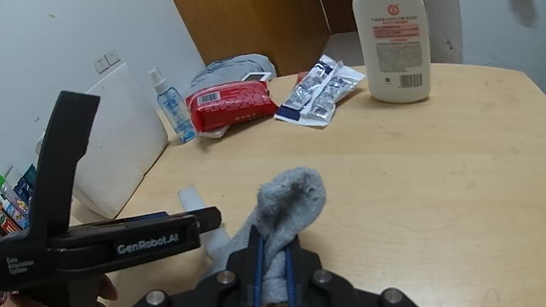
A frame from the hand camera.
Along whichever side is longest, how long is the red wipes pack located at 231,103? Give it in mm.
About 106 mm
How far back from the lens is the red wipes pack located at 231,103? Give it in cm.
About 28.4 cm
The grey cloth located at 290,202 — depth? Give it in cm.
About 10.8 cm
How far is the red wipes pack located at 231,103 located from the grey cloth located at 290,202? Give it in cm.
About 21.3 cm
